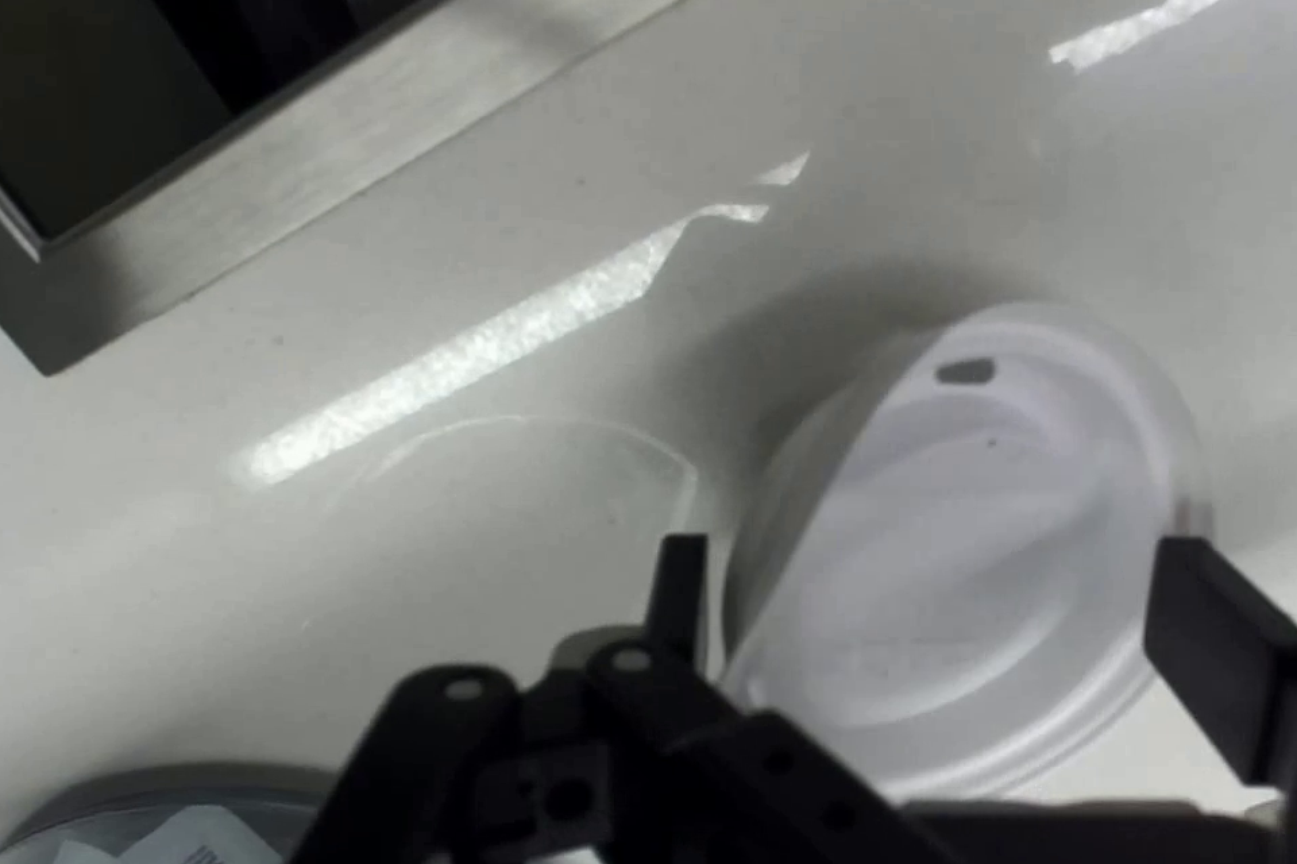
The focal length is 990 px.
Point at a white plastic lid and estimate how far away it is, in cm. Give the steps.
Location: (967, 569)
Opposite edges: (792, 433), (1142, 653)
Size in pixels = sqrt((1142 - 792)^2 + (653 - 433)^2) = 413 px
True size: about 7.1 cm
Distance from the camera = focal length * true size / size in pixels = 990 * 7.1 / 413 = 17.0 cm
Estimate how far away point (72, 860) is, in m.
0.21
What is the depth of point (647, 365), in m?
0.17
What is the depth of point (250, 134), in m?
0.16
